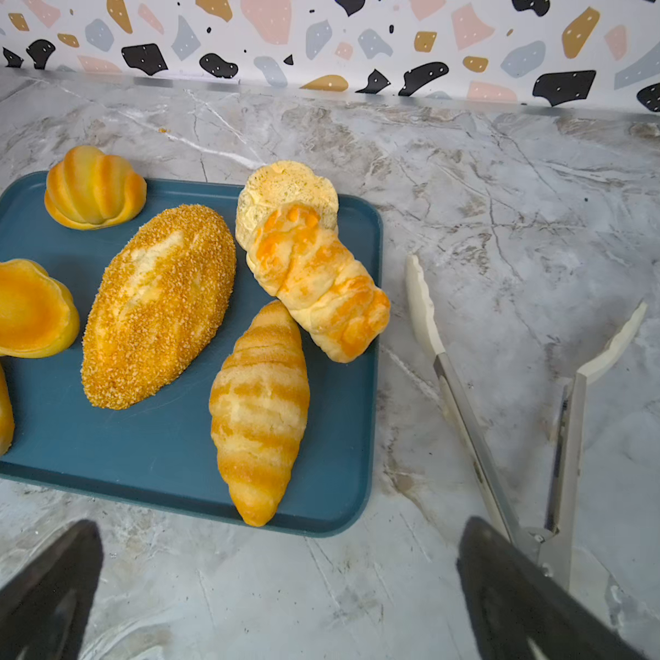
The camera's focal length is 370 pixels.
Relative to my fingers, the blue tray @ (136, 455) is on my left.
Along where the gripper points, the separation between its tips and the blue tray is 140 mm.
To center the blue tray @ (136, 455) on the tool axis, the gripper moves 102 mm left and 112 mm down.
